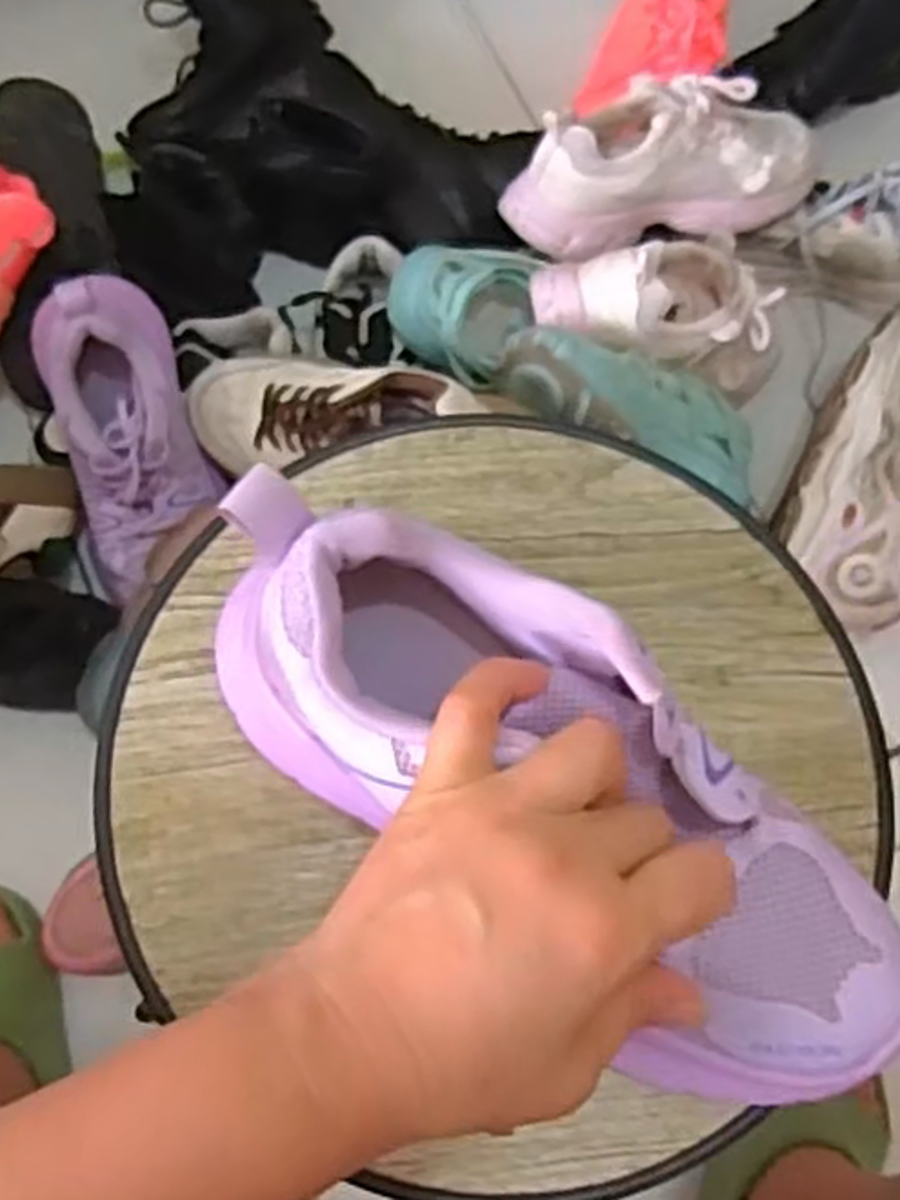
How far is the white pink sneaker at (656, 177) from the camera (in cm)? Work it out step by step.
Edge pixels: (497, 203), (812, 150)
Physical size across the line of sight ≈ 23.4 cm
Size in pixels = sqrt((812 - 497)^2 + (203 - 150)^2) = 319 px
Focal length ≈ 1170 px
Distance = focal length * physical size / size in pixels = 1170 * 23.4 / 319 = 85.8 cm
